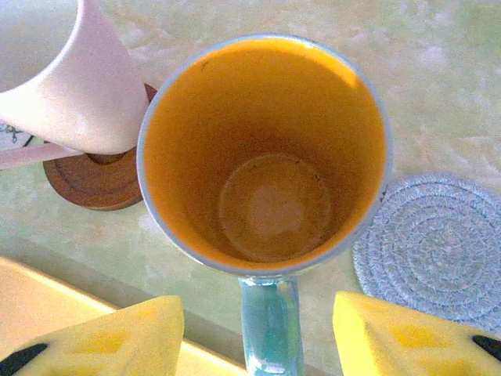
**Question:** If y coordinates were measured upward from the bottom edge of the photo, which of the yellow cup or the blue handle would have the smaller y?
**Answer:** the blue handle

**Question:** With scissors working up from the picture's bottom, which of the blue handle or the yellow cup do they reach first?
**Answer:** the blue handle

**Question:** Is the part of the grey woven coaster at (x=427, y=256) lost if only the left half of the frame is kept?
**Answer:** yes

